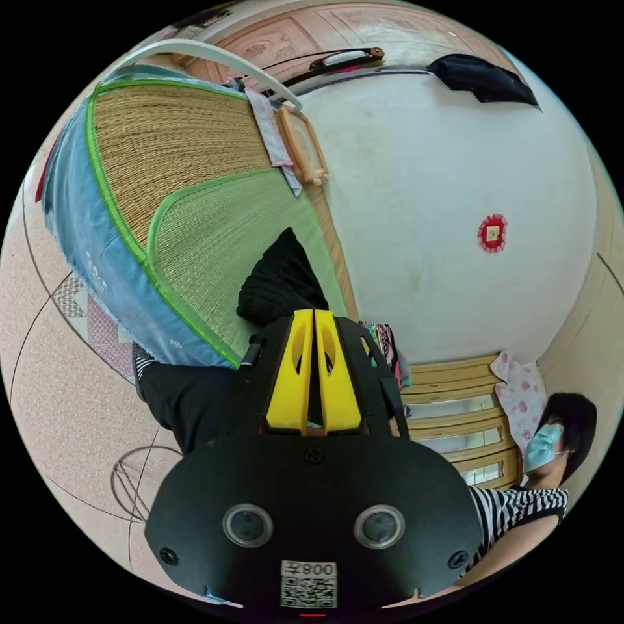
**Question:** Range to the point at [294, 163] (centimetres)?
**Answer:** ~66.7cm

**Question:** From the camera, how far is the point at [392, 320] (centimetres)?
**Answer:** ~189.1cm

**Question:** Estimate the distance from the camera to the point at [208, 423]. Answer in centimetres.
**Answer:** ~27.4cm

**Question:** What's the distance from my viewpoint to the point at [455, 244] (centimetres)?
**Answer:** ~113.5cm

